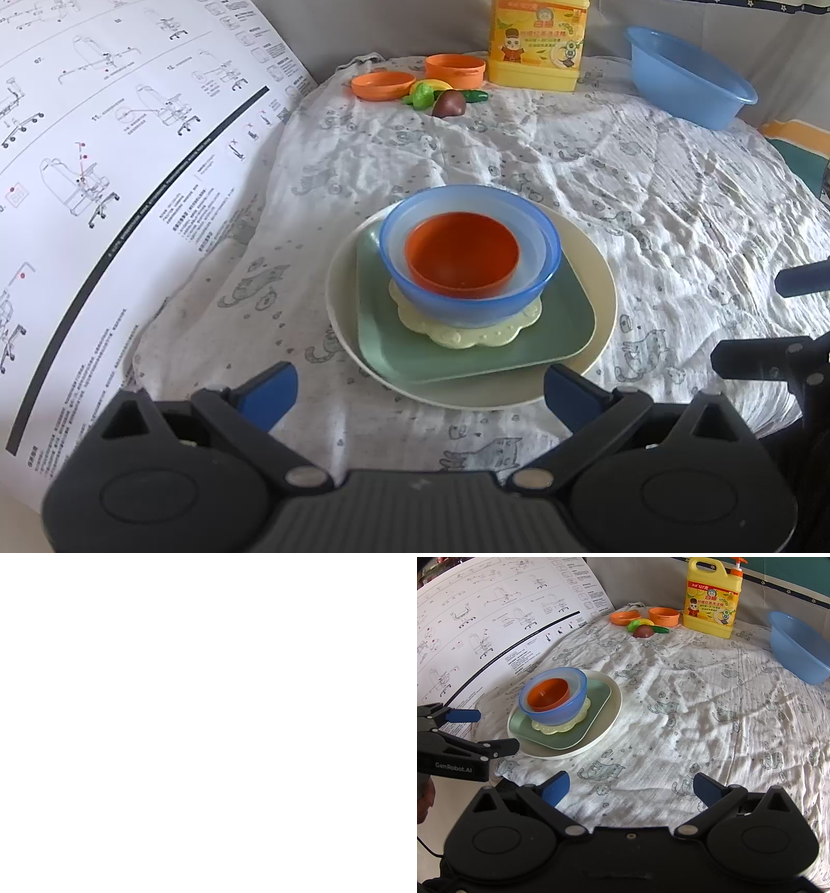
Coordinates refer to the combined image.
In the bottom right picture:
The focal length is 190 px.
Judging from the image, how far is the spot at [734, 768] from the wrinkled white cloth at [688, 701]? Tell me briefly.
Just about 0.129 metres.
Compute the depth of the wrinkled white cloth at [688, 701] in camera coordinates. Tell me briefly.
0.298 metres, roughly.
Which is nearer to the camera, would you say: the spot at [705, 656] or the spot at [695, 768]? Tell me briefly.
Going with the spot at [695, 768].
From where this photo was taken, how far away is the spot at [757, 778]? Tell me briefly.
0.210 metres, roughly.
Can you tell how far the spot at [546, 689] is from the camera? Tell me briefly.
It's 0.273 metres away.
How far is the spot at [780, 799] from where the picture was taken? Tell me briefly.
Estimated at 0.063 metres.
